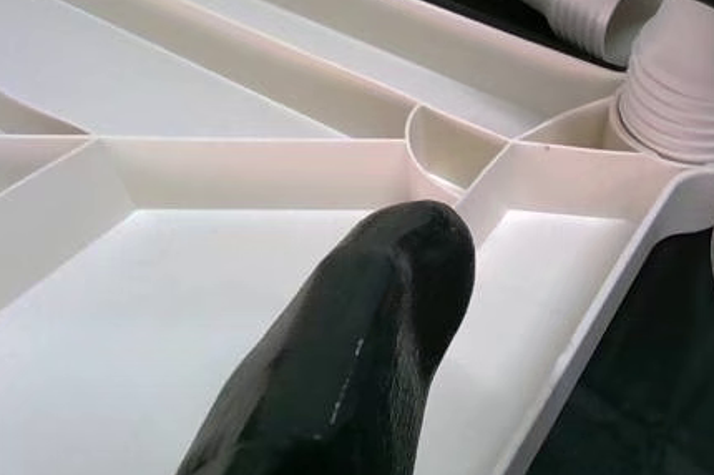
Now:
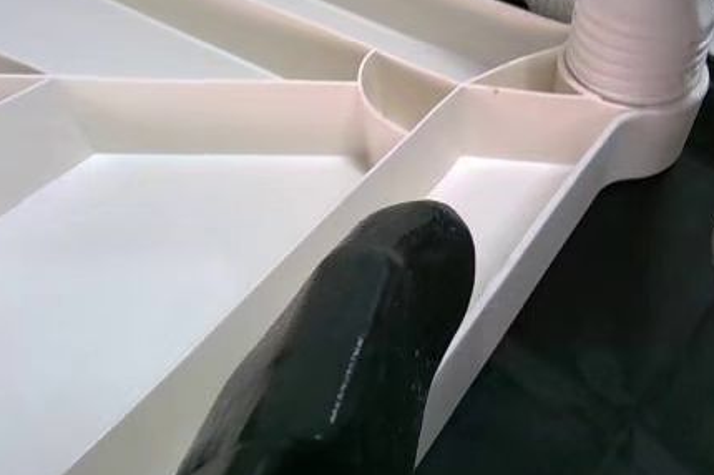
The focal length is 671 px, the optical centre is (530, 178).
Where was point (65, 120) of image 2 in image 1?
[107, 175]
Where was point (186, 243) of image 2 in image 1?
[237, 301]
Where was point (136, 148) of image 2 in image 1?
[179, 201]
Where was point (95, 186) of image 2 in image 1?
[141, 244]
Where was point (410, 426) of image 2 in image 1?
on the gripper
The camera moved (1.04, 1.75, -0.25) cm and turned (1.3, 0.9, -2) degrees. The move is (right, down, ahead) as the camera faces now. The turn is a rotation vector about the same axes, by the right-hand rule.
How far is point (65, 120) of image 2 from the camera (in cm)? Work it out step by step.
Match in image 1: (107, 175)
Lens distortion: too large to triangulate
Depth ~ 20.7 cm
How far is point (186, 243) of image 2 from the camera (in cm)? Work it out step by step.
Match in image 1: (237, 301)
Lens distortion: small
Without the rotation = (237, 301) rotated by (-1.3, -0.9, 2) degrees = (219, 307)
Parallax in y = 307 - 243 = 64 px
Pixels from centre = 307 - 178 = 129 px
Depth = (focal length * move down - pixels from centre * move ahead) / parallax = (671 * 1.75 - 129 * (-0.25)) / 64 = (1174.25 - (-32.25)) / 64 = 1206.5 / 64 = 18.9 cm
